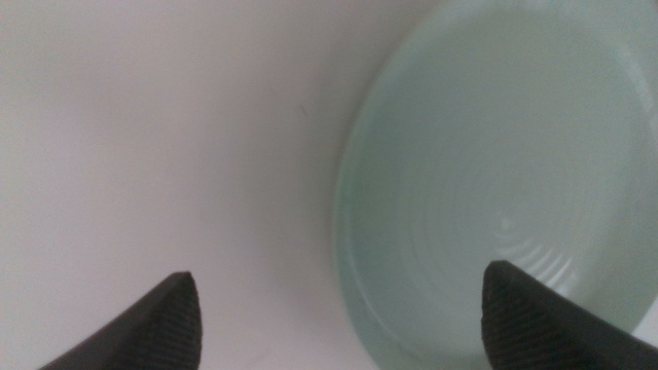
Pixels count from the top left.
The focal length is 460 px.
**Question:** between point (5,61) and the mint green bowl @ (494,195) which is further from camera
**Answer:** The mint green bowl @ (494,195).

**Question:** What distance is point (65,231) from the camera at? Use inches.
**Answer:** Roughly 6.1 in from the viewpoint.

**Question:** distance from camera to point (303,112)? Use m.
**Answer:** Around 0.175 m.

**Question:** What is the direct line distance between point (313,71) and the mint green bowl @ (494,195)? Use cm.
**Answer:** 9.6 cm

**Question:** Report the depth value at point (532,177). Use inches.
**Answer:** About 8.3 in.

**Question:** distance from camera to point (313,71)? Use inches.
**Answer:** 6.8 in from the camera.

